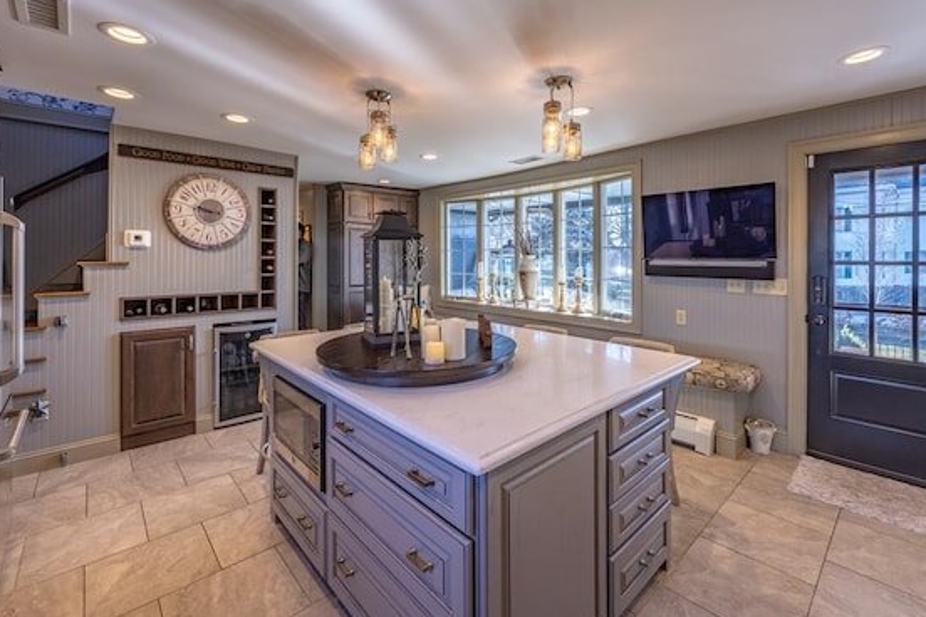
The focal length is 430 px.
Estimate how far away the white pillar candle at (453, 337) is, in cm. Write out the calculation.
Opposite edges: (453, 317), (453, 361)
Real size ≈ 18.0 cm
Size in pixels = 361 - 317 = 44 px
Depth = focal length * real size / size in pixels = 430 * 18.0 / 44 = 175.9 cm
